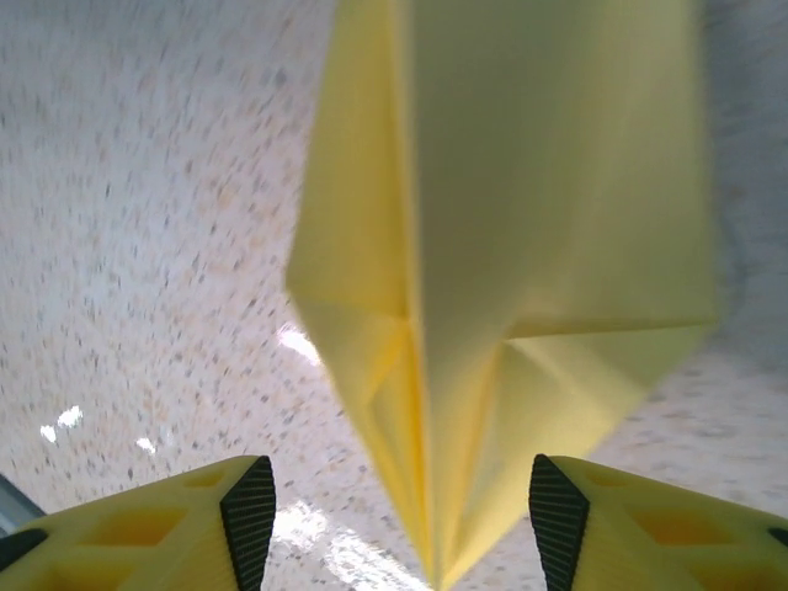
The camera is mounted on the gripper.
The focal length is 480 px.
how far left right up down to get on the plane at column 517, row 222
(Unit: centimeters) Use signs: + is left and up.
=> (-3.1, 3.4)
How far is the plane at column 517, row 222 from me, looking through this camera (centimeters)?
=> 13.0
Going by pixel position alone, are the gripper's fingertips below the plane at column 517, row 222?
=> yes
